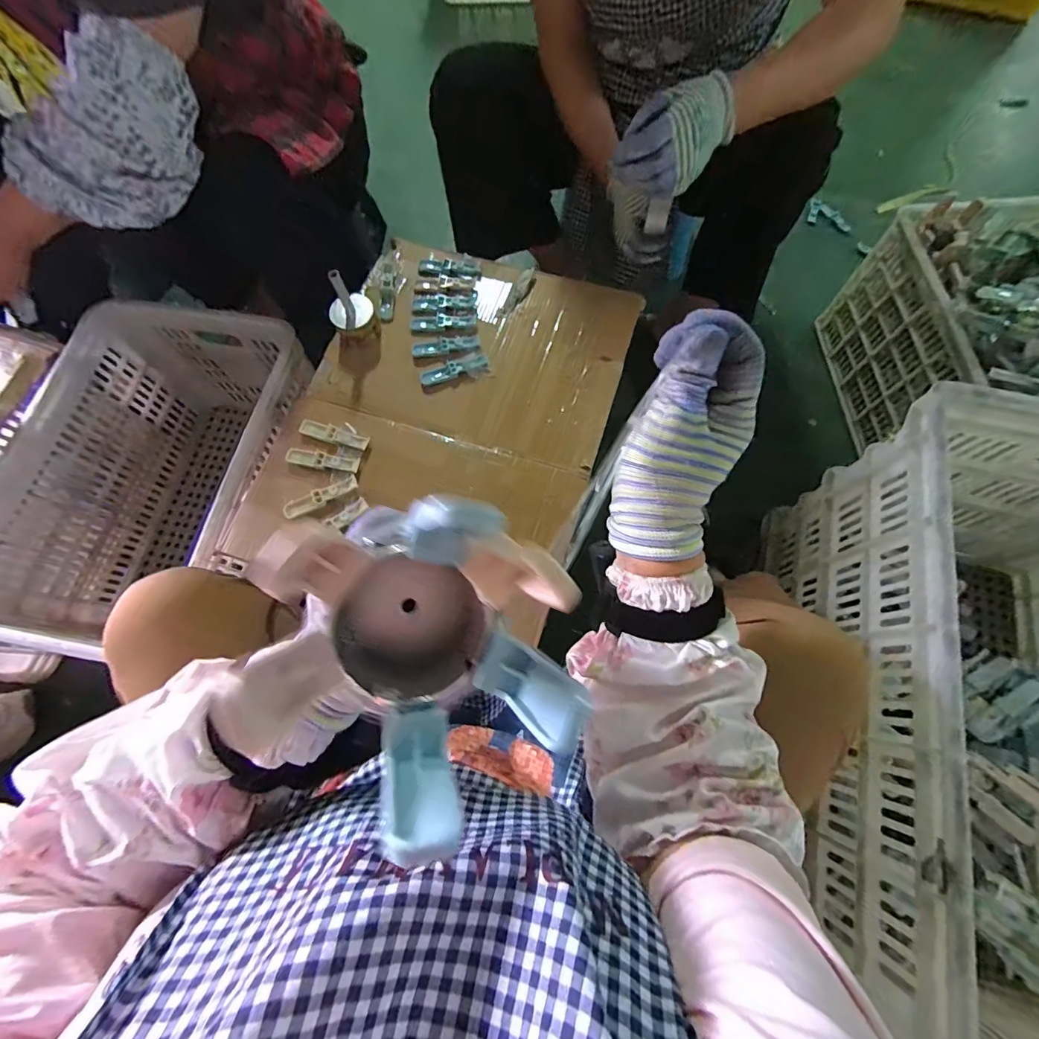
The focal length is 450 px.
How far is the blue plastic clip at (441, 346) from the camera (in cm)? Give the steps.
Edges: (411, 351), (480, 344)
Real span ≈ 10.0 cm
Span in the image = √((480 - 411)² + (351 - 344)²) = 69 px
Distance from the camera = focal length × real span / span in the image = 450 × 10.0 / 69 = 65.2 cm
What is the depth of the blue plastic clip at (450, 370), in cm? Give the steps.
Edges: (419, 379), (489, 362)
Real span ≈ 10.3 cm
Span in the image = √((489 - 419)² + (379 - 362)²) = 72 px
Distance from the camera = focal length × real span / span in the image = 450 × 10.3 / 72 = 64.4 cm
